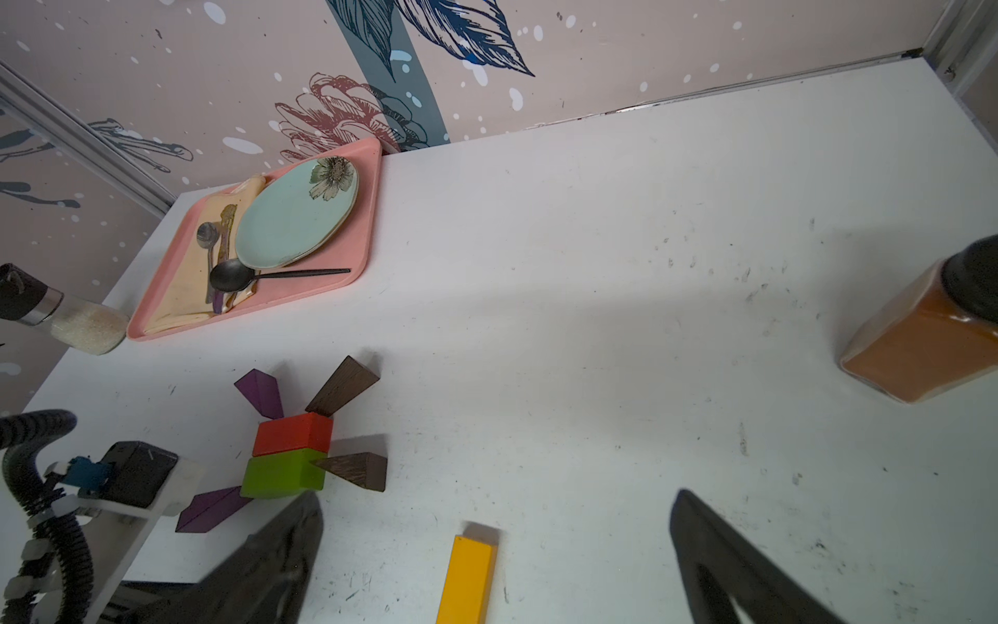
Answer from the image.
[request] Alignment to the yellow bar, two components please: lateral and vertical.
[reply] left 0.017 m, down 0.165 m
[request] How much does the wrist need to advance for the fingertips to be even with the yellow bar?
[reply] 0.084 m
